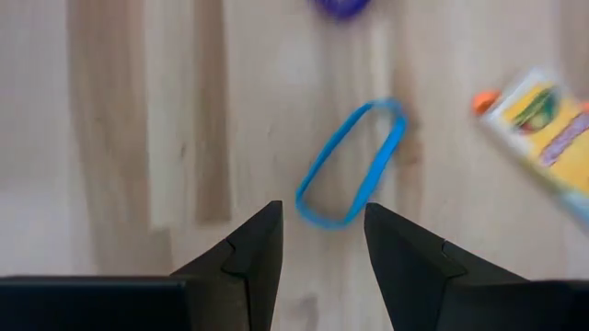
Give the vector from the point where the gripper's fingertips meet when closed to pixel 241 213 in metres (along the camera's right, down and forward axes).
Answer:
(-0.040, 0.006, 0.051)

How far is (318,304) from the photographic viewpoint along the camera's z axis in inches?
6.24

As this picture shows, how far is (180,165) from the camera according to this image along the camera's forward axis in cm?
16.2

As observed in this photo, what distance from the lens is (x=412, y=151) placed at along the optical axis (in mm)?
161

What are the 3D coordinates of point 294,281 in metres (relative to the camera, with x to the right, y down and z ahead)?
(-0.001, 0.061, 0.159)

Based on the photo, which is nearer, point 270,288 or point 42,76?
point 270,288

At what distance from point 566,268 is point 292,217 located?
0.489 ft

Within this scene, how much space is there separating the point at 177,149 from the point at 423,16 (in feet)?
0.507

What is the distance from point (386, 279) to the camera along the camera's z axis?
0.284 feet

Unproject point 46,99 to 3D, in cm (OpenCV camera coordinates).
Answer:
(-13.9, -3.8, 16.4)

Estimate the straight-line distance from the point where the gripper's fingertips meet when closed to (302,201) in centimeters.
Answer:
5.1

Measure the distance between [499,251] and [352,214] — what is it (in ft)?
0.266

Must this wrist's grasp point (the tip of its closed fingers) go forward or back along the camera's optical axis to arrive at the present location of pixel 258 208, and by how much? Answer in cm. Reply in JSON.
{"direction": "forward", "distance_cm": 5.1}

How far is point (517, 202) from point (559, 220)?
2.4 cm

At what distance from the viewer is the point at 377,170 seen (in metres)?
0.160

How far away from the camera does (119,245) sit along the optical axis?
161mm

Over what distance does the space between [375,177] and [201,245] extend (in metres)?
0.100

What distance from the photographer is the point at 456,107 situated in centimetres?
16.1

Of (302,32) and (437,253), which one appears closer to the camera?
(437,253)

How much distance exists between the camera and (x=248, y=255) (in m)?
0.068

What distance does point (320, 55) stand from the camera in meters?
0.163

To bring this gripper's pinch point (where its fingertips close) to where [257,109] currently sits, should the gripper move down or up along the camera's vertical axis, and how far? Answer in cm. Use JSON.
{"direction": "up", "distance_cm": 5.1}

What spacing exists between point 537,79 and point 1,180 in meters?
0.287

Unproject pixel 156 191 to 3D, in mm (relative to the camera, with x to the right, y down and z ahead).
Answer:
(-76, 13, 161)

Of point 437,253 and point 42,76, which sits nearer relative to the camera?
point 437,253
